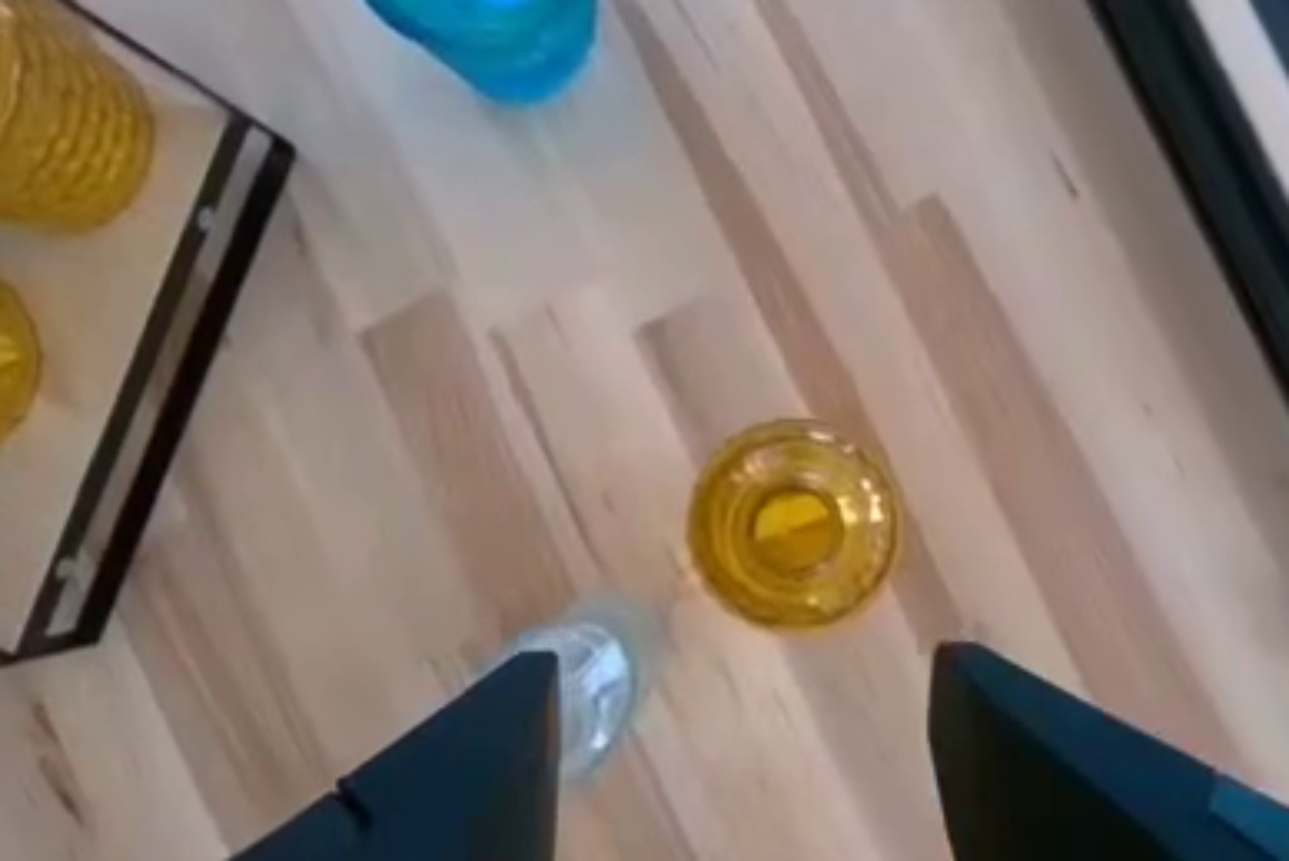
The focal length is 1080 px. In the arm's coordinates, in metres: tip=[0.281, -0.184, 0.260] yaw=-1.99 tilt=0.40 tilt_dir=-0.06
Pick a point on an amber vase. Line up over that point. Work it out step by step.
Amber vase: pixel (792, 533)
Spot straight below the gripper: (785, 585)
Offset right in the picture ≈ 0.002 m
Offset up in the picture ≈ 0.014 m
Picture right, in the arm's axes = (cos(yaw), sin(yaw)) = (cos(-1.99), sin(-1.99)) = (-0.407, -0.913)
Picture up, in the arm's axes = (-sin(yaw), cos(yaw)) = (0.913, -0.407)
Move = offset right × picture right + offset up × picture up = 0.002 × (-0.407, -0.913) + 0.014 × (0.913, -0.407) = (0.012, -0.008) m
Goal = tip + move = (0.281, -0.184) + (0.012, -0.008) = (0.293, -0.192) m
Length of the move = √(0.012² + (-0.008)²) = 0.014 m
Lined up already (within 0.02 m)? 0.014 < 0.02, so yes
